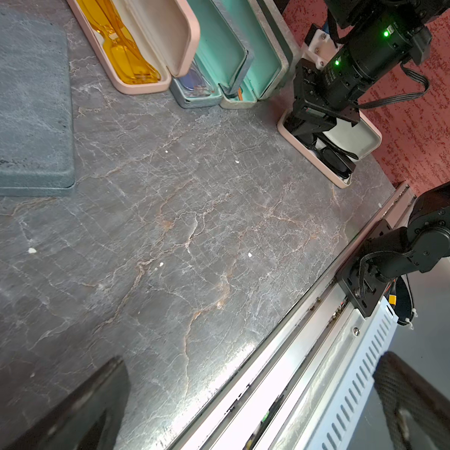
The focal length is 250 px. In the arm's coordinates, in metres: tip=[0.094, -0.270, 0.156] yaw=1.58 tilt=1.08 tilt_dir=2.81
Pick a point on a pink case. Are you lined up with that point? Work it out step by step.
Pink case: pixel (162, 24)
Going straight down, the gripper lands at: (156, 371)
Gap right in the image ≈ -0.069 m (measured in the arm's xy plane; from this camera angle, the point appears right of the landing spot)
Gap up in the image ≈ 0.364 m
Image right, in the arm's axes = (cos(yaw), sin(yaw)) = (cos(1.58), sin(1.58)) = (-0.009, 1.000)
Image up, in the arm's axes = (-sin(yaw), cos(yaw)) = (-1.000, -0.009)
Move = gap right × image right + gap up × image up = -0.069 × (-0.009, 1.000) + 0.364 × (-1.000, -0.009) = (-0.363, -0.072) m
Goal = tip + move = (0.094, -0.270) + (-0.363, -0.072) = (-0.269, -0.342) m
Distance to move = √((-0.363)² + (-0.072)²) = 0.370 m
Lined up (within 0.02 m)? 0.370 ≥ 0.02, so no
